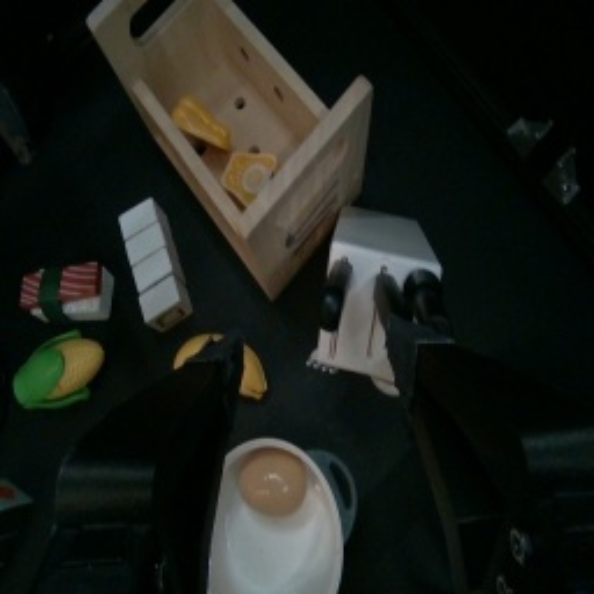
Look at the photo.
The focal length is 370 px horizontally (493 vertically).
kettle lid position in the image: No kettle lid in this image.
point <337, 472> observed depth: 28 cm.
the wooden crate located at <240, 117> depth: 38 cm.
point <305, 504> camera distance: 31 cm.
can see the white knife block: Yes.
